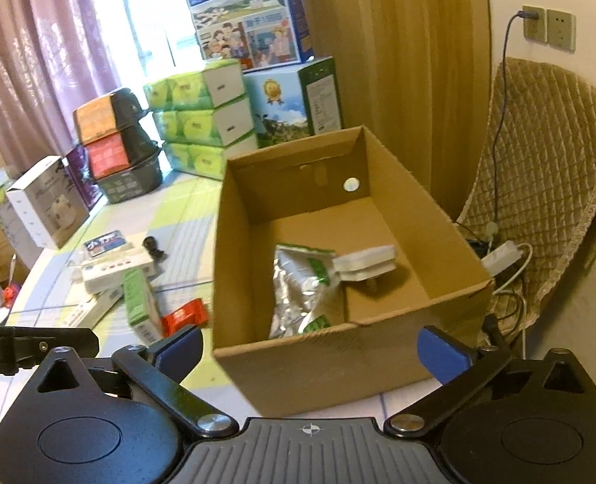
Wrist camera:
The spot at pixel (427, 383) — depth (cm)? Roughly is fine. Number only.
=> 29
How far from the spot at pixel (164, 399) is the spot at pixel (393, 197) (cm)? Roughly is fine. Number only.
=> 40
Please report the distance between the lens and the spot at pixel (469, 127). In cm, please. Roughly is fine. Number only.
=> 83
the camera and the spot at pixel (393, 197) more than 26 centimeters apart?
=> Yes
